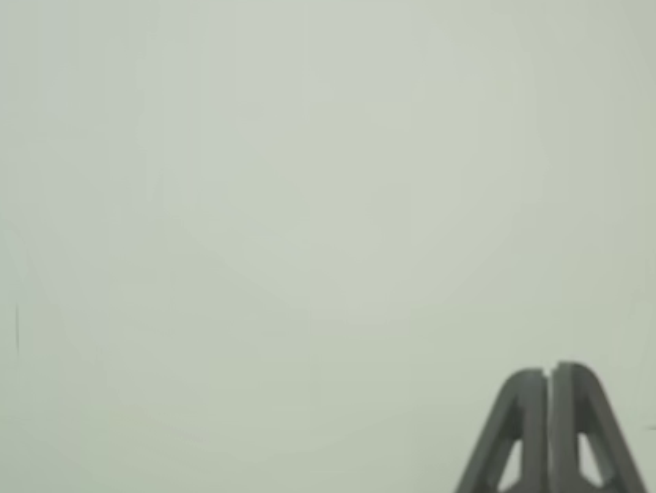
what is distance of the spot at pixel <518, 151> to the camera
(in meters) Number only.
0.694

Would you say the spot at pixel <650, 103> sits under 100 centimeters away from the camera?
Yes

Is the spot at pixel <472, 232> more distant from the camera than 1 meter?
No

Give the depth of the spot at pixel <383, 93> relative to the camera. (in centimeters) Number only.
69.9

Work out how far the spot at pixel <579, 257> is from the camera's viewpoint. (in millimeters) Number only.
722

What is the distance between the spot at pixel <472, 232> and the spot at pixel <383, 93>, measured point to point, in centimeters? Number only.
14.8

